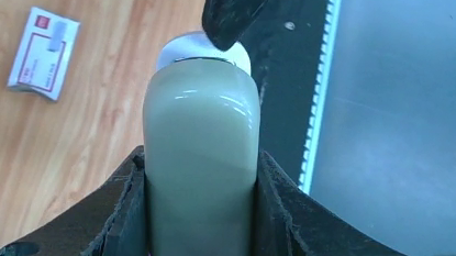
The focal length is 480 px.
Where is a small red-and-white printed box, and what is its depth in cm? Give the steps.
Pixel: (51, 32)
Edges: (32, 91), (56, 15)
Size in the image = sqrt((56 - 32)^2 + (91 - 15)^2) = 80 px
Actual size ≈ 6.4 cm
Distance from the camera = focal length * actual size / size in the image = 480 * 6.4 / 80 = 38.4 cm
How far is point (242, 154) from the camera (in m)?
0.110
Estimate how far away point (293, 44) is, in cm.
45.8
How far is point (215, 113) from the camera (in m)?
0.106
